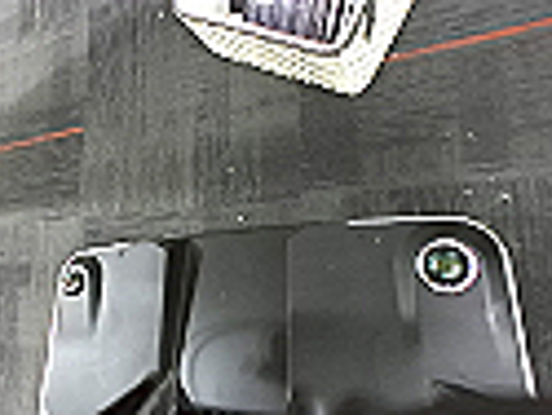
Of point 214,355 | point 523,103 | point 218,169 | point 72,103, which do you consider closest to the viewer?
point 214,355

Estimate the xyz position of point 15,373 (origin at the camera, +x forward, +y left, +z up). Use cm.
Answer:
(100.2, 73.1, -46.7)

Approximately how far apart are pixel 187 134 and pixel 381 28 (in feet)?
1.52

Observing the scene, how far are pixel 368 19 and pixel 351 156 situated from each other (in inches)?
9.32

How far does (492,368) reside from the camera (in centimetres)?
38.0

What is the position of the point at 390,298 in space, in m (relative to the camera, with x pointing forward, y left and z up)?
(0.424, -0.120, -0.096)

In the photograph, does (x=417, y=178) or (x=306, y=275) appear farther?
(x=417, y=178)

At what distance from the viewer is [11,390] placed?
998mm

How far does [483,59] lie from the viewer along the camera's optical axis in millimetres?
693

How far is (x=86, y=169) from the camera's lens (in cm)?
100.6

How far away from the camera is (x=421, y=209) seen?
0.69m

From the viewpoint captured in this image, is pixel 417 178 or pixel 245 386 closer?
pixel 245 386

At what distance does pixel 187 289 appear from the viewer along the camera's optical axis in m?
0.57

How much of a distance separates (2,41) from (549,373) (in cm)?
169.9

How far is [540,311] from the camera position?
0.62 m

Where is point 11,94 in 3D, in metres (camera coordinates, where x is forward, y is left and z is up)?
(1.182, 0.872, 0.373)

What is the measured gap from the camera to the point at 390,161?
2.378 feet

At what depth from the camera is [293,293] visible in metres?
0.46

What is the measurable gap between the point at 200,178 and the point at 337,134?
31.6 centimetres

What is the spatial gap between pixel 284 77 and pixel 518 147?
0.44m

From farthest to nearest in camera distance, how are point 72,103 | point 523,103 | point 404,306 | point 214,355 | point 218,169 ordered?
point 72,103 → point 218,169 → point 523,103 → point 214,355 → point 404,306

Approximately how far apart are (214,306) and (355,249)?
220 millimetres

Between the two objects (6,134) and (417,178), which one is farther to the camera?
(6,134)
